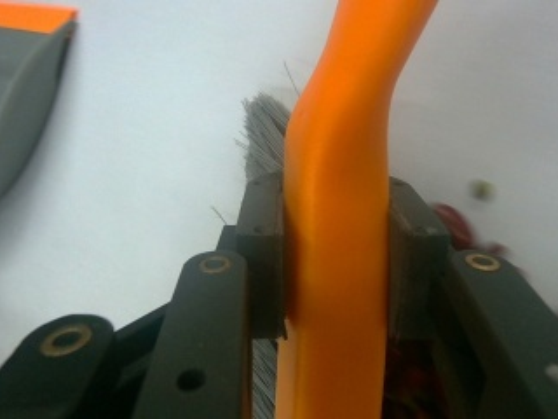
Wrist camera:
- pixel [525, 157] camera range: 0.101 m
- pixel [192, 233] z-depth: 0.160 m
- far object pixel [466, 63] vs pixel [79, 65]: Pixel [79, 65]
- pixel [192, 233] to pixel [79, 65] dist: 0.113 m
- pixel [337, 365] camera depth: 0.079 m
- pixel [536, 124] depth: 0.100 m
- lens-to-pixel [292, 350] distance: 0.083 m
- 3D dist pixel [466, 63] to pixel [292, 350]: 0.095 m
